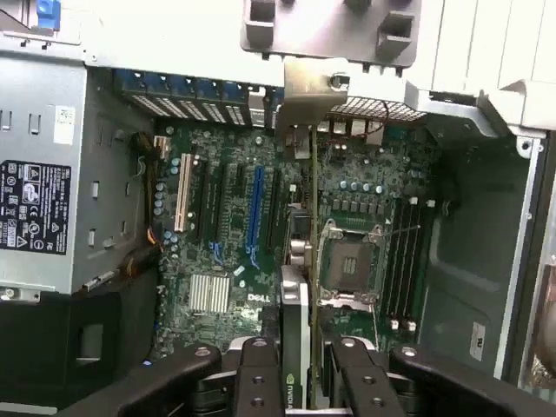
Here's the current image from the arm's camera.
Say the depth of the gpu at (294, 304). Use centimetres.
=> Roughly 13.5 centimetres.
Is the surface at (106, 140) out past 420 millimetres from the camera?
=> no
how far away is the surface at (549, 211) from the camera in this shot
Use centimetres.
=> Around 24.7 centimetres.
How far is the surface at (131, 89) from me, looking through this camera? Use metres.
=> Around 0.274 metres.
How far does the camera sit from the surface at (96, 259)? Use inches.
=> Its depth is about 11.2 inches.
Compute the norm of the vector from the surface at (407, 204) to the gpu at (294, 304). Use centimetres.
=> Approximately 29.9 centimetres.
